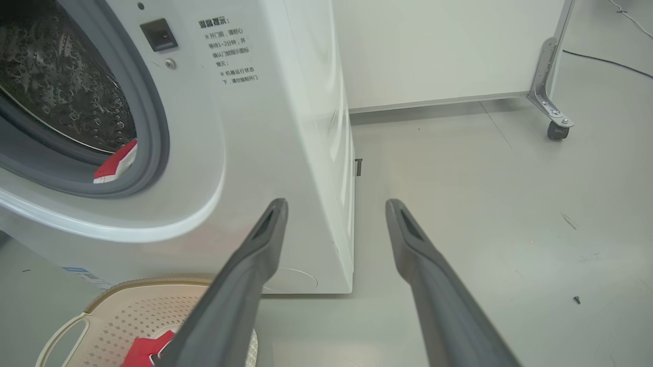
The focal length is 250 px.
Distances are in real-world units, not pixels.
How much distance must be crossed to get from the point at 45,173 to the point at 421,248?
0.452 meters

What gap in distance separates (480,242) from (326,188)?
397 mm

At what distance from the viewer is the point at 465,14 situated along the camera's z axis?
2.006 ft

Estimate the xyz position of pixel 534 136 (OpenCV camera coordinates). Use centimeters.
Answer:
(59.5, -13.4, 69.7)

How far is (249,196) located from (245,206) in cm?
1.9

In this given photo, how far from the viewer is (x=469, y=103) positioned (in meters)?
0.873

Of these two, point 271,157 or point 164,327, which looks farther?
point 164,327

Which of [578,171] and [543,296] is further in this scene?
[578,171]

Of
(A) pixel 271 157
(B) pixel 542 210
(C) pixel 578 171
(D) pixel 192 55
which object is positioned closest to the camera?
(D) pixel 192 55

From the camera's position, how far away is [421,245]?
0.077 m

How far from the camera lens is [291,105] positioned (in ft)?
0.642

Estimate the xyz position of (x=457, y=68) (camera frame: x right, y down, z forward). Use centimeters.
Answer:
(38.1, -33.2, 71.1)

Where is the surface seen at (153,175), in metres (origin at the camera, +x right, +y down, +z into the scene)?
(-0.196, -0.009, 0.283)

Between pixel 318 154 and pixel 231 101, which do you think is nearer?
pixel 231 101

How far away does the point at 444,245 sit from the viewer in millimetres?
505

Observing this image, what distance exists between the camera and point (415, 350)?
382 mm

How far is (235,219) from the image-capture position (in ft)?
0.994

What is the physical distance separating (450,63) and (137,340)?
37.96 inches

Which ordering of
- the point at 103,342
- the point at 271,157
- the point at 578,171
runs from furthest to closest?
the point at 578,171 > the point at 103,342 > the point at 271,157

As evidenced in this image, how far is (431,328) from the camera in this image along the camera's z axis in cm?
6.1

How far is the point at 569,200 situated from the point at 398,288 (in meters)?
0.435

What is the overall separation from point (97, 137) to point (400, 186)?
0.661 m

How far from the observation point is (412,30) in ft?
2.137
